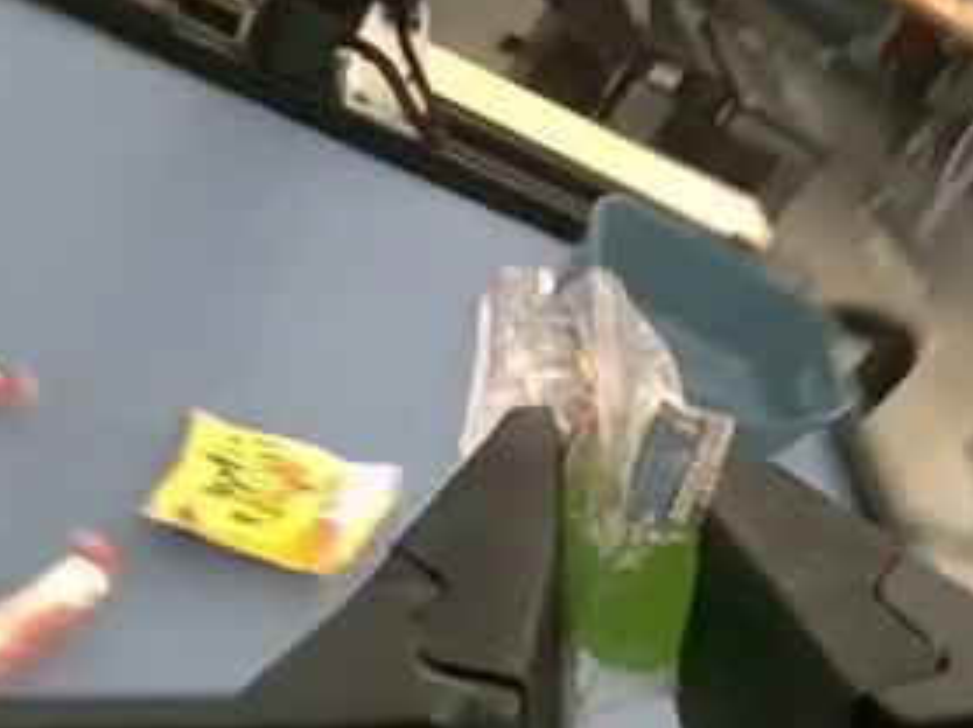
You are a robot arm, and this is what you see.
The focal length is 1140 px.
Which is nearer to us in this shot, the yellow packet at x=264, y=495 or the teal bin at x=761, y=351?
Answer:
the yellow packet
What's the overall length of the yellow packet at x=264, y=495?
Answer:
75mm
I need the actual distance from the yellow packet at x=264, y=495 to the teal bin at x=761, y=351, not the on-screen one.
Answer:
345mm
